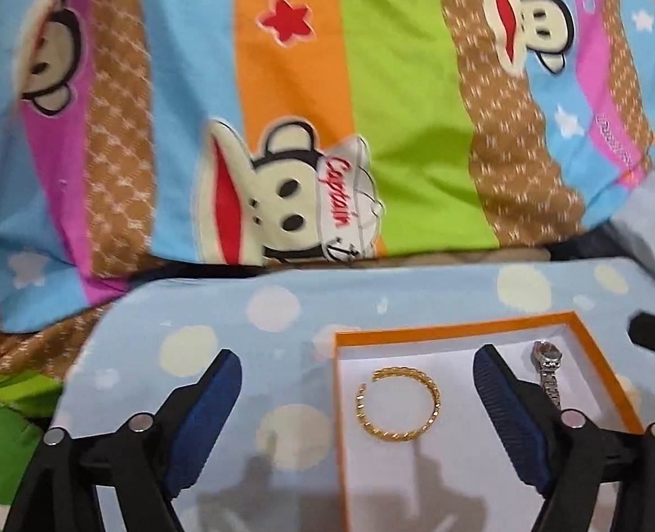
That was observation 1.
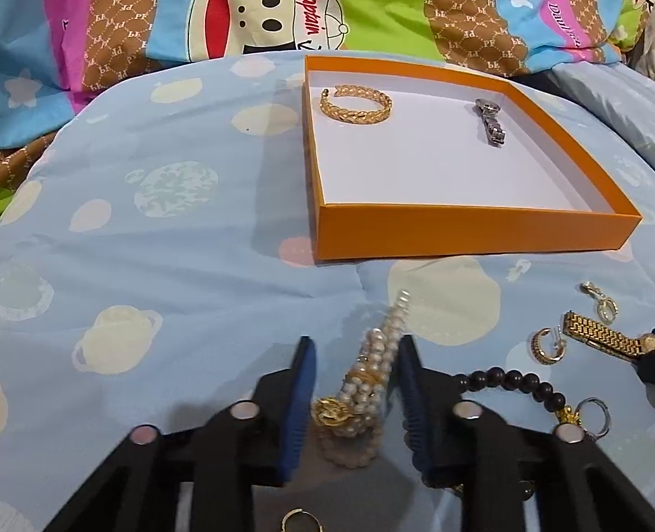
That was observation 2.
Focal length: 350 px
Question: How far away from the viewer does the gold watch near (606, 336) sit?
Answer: 13.1cm

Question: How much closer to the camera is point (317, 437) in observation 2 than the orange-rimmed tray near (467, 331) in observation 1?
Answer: 13.3cm

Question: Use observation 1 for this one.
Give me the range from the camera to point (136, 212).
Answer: 35.8cm

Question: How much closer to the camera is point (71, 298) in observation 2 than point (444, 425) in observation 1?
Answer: 7.2cm

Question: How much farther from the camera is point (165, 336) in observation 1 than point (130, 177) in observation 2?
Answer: 8.6cm

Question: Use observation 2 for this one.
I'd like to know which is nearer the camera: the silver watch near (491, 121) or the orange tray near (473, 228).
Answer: the orange tray

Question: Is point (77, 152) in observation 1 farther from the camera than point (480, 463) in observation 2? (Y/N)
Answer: Y

